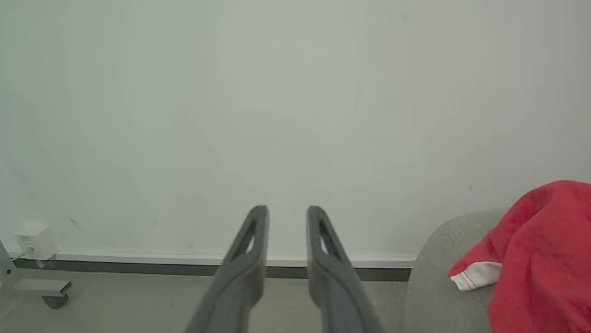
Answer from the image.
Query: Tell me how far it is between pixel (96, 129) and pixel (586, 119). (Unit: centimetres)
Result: 103.5 centimetres.
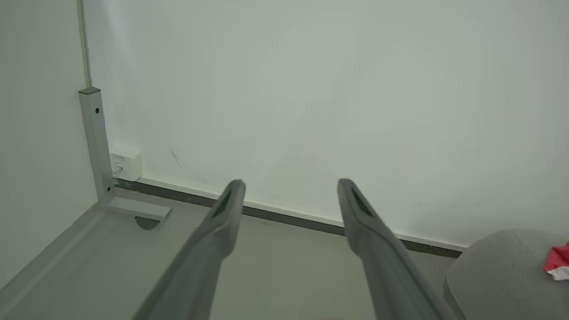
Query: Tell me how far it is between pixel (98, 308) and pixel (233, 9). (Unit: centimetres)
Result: 74.3 centimetres.
